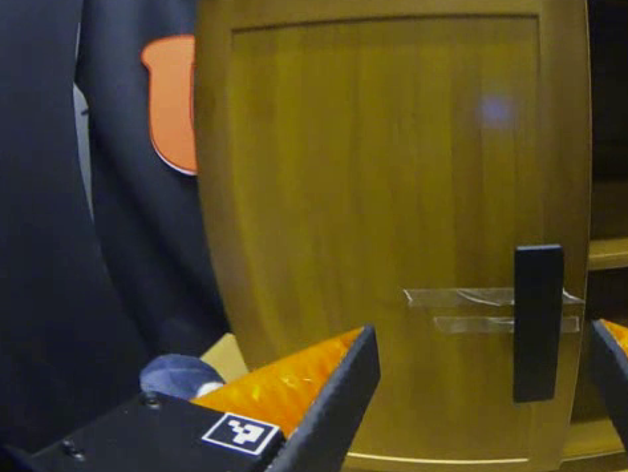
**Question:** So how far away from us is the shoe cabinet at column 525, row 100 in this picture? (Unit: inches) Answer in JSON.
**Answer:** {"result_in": 8.3}

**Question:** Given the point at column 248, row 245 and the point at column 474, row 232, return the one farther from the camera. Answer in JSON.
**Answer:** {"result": "point at column 248, row 245"}

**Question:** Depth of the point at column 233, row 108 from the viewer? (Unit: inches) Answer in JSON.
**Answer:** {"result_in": 10.9}

